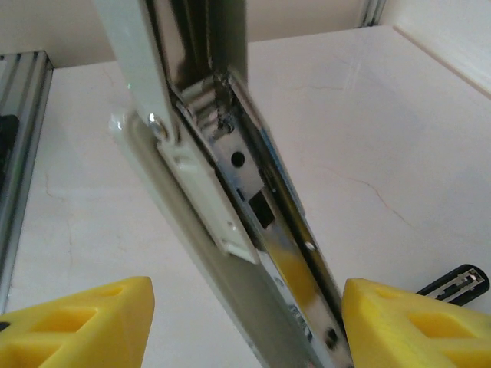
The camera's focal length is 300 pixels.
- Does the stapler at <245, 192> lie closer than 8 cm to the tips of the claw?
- Yep.
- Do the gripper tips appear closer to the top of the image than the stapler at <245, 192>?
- Nope.
